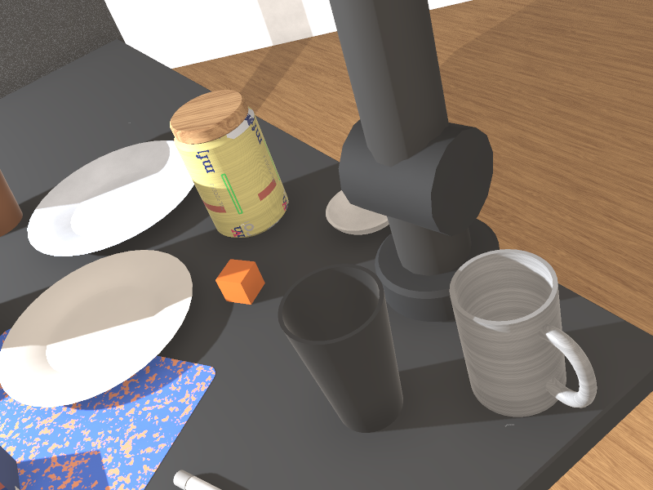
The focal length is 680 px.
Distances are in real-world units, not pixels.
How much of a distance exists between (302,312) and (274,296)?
0.164 meters

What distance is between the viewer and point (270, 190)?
27.23 inches

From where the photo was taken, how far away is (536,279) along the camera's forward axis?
0.455 m

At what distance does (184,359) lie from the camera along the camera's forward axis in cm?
60.2

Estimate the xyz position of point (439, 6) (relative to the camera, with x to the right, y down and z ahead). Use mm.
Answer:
(517, -1089, 3103)

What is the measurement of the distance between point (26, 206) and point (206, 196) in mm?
360

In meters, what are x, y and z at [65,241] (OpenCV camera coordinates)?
(-0.304, -0.004, 0.790)

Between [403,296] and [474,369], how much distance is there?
10.2 centimetres

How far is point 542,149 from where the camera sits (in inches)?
82.48

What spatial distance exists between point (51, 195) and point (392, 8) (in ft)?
2.012

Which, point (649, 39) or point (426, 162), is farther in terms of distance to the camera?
point (649, 39)

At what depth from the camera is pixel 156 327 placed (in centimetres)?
63.1

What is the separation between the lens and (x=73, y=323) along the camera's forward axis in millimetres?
679

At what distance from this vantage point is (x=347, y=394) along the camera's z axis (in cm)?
45.5

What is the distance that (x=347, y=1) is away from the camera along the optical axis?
411 millimetres

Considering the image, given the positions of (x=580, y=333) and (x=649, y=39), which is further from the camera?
(x=649, y=39)

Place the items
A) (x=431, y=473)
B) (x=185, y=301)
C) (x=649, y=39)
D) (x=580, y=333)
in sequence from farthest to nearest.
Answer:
(x=649, y=39), (x=185, y=301), (x=580, y=333), (x=431, y=473)
